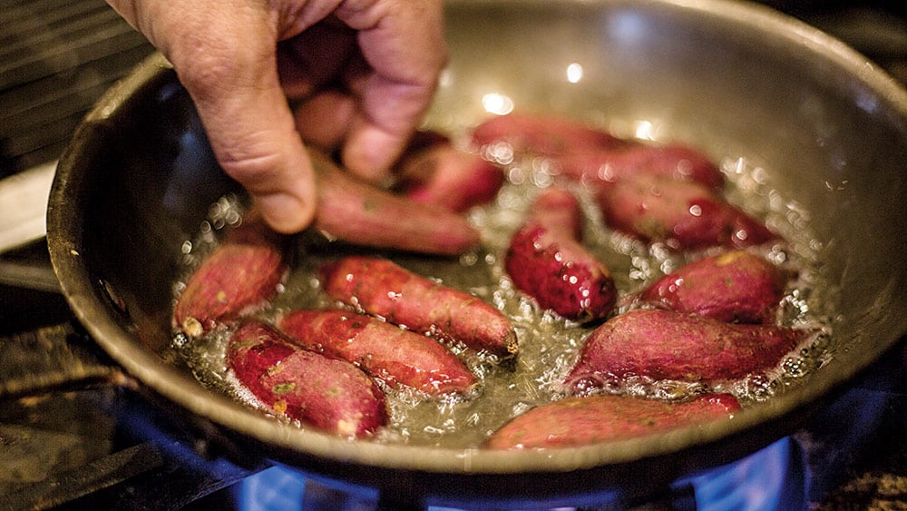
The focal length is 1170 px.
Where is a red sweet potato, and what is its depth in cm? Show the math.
Pixel: (605, 419)
Opposite edges: (489, 437), (739, 405)
Size in the image = sqrt((739 - 489)^2 + (437 - 405)^2) = 252 px
Real size: about 8.0 cm
Depth = focal length * real size / size in the image = 1170 * 8.0 / 252 = 37.1 cm
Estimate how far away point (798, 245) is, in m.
0.480
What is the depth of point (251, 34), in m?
0.385
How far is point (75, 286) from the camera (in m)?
0.371
